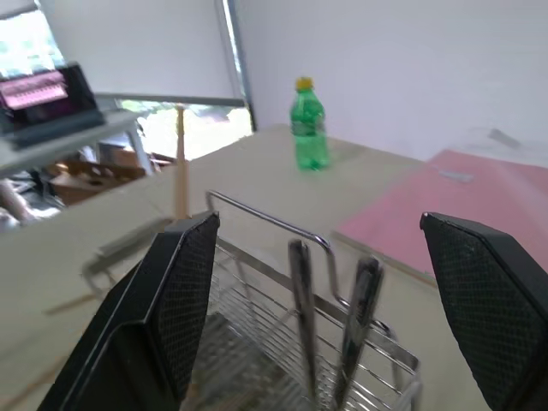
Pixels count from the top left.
Input: Please tell me the depth of point (115, 300) as seen from the camera.
Output: 60 mm
Input: What is the direct line distance between point (175, 273) and point (305, 157)?
Output: 571 mm
Input: Find the depth of point (305, 157).
Output: 622 mm
Input: Depth reading at point (175, 273)?
Output: 67 mm
Input: How much distance separates the camera from point (437, 225)?
Output: 92 mm
